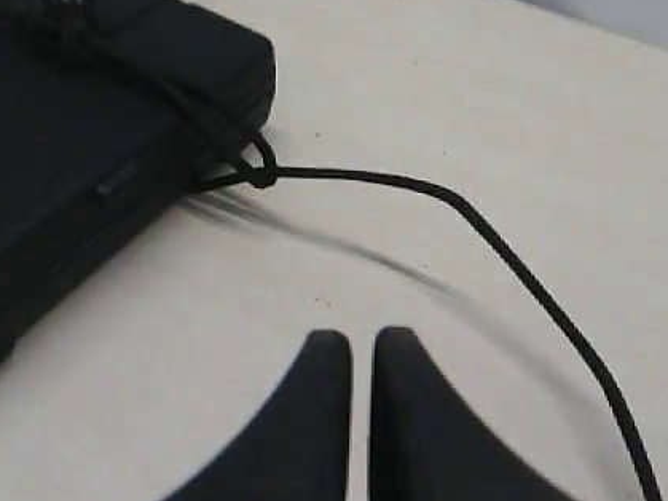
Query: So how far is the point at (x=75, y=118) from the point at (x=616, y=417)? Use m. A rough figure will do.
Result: 0.29 meters
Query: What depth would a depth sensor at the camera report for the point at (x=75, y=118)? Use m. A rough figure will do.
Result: 0.37 meters
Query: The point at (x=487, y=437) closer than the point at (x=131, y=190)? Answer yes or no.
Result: Yes
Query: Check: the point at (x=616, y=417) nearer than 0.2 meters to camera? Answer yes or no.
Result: No
